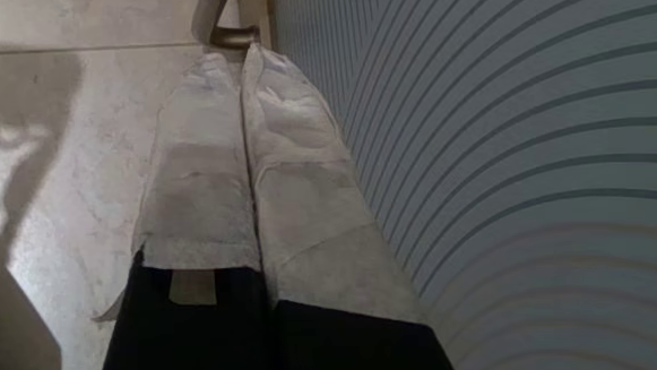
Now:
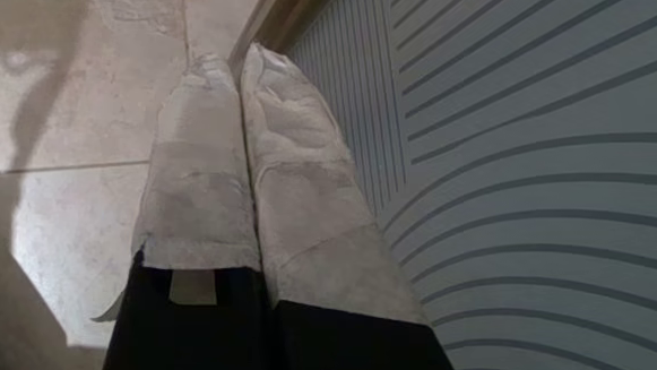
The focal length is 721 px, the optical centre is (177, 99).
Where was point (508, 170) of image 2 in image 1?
out of view
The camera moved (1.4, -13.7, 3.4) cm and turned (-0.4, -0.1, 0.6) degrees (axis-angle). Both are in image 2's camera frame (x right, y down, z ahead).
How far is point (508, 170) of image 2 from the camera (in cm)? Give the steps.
In image 1: out of view, so can't triangulate
Depth by eye ≈ 27.4 cm
